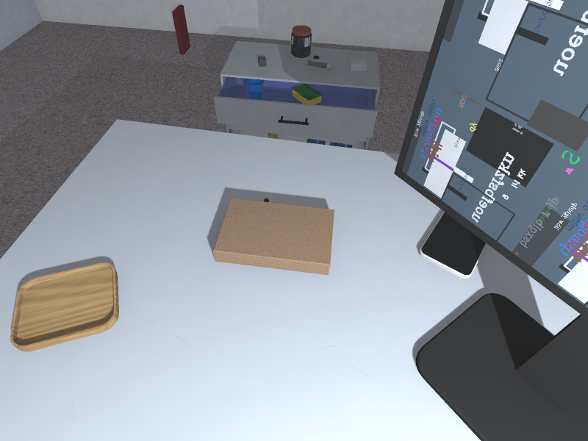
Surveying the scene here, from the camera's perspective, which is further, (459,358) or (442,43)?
(459,358)

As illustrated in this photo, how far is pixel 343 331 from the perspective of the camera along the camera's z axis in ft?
1.567

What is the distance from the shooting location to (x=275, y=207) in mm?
581

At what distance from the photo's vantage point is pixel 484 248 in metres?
0.573

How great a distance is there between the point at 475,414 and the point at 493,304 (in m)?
0.148

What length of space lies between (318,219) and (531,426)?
0.346m

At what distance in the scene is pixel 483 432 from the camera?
15.64 inches

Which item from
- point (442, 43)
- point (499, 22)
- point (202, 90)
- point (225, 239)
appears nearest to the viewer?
point (499, 22)

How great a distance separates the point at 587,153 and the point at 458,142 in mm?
105

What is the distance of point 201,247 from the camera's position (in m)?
0.559

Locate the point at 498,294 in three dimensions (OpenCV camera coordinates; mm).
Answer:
(271, 98, 509)

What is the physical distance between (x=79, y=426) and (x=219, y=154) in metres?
0.459

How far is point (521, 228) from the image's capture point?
0.346m

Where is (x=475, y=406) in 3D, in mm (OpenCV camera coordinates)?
(195, 200, 414)

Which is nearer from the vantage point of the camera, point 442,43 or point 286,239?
point 442,43

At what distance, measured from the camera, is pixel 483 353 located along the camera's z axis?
17.86 inches

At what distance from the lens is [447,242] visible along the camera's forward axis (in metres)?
0.569

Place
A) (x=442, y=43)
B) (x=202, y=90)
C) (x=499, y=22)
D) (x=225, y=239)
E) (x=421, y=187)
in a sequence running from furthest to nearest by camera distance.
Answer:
(x=202, y=90), (x=225, y=239), (x=421, y=187), (x=442, y=43), (x=499, y=22)

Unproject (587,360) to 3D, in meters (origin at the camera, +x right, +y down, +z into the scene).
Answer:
(0.275, 0.131, 0.360)

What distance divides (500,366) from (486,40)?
35.2 centimetres

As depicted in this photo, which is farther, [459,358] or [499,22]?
[459,358]

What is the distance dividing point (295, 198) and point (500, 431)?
404 mm

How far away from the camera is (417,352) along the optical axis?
0.458 metres
